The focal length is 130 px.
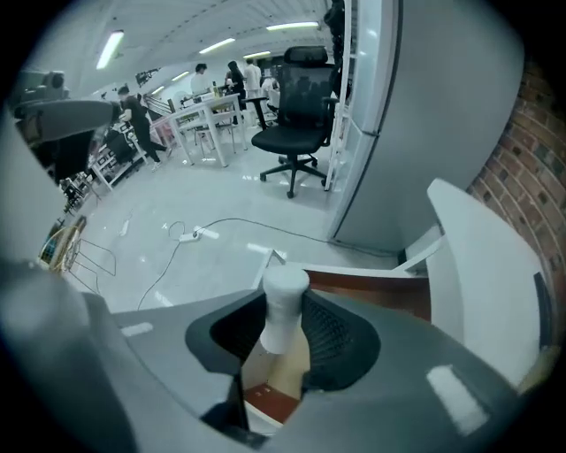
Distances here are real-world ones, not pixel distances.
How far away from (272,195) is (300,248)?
1.812ft

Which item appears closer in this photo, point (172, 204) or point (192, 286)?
point (192, 286)

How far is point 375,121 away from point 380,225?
0.51 metres

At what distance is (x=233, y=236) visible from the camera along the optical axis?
0.92 metres

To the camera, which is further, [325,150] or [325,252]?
[325,150]

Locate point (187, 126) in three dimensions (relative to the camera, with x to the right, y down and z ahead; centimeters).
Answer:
(-122.2, -124.7, 124.2)

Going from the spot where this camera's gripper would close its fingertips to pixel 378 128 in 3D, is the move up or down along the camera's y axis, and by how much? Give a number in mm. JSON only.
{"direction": "up", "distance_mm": 342}

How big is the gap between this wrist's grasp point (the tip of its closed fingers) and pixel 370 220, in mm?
680

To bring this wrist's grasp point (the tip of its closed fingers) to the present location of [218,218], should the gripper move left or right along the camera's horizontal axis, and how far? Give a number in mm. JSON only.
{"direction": "left", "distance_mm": 530}

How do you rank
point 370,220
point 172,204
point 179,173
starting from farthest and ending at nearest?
1. point 179,173
2. point 172,204
3. point 370,220

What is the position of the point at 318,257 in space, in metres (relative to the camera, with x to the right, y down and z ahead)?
(0.218, 0.207, 0.812)

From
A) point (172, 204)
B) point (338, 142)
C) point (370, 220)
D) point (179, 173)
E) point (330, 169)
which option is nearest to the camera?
point (370, 220)

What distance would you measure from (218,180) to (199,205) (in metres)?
0.38

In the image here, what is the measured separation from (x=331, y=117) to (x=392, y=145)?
59.2 cm

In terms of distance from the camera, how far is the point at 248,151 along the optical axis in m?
1.73

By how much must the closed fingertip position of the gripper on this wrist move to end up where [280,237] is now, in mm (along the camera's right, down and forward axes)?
(-16, 32, 799)

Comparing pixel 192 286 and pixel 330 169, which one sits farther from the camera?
pixel 330 169

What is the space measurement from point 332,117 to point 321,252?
89.2cm

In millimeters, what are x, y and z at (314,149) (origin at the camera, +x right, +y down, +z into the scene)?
(191, -481, 766)

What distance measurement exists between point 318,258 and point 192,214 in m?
1.14

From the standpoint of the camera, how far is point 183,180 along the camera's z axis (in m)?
1.45

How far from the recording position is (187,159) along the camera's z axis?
1853 mm

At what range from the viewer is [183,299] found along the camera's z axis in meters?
0.68

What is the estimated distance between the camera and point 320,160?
1483mm

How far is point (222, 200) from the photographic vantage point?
3.809 feet

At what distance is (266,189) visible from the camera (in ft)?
3.95

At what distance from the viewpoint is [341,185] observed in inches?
23.63
